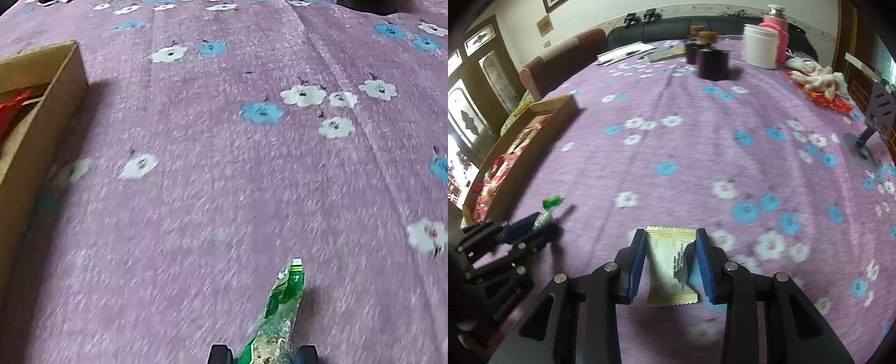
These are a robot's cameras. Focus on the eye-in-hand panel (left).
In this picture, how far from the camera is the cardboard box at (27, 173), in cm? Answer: 17.6
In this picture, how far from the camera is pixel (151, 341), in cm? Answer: 12.9
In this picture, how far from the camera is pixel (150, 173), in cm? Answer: 19.1
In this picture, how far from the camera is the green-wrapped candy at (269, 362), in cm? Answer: 10.1
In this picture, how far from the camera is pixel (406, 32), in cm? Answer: 28.4
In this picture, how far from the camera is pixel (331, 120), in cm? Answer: 20.7
